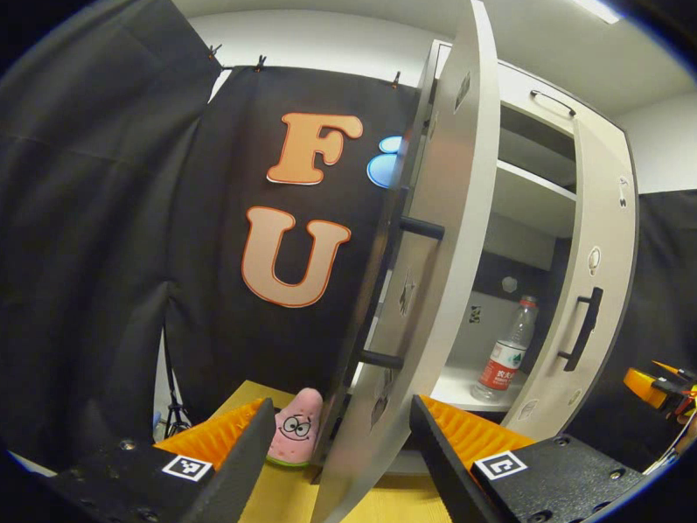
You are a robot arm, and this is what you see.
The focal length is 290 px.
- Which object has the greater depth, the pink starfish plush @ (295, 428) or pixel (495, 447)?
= pink starfish plush @ (295, 428)
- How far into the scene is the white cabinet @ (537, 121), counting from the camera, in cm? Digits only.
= 39.0
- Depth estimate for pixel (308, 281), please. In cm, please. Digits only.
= 76.1
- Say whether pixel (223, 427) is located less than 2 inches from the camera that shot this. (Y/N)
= N.
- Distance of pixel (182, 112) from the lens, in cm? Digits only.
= 62.6
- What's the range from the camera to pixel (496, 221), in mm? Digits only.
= 657
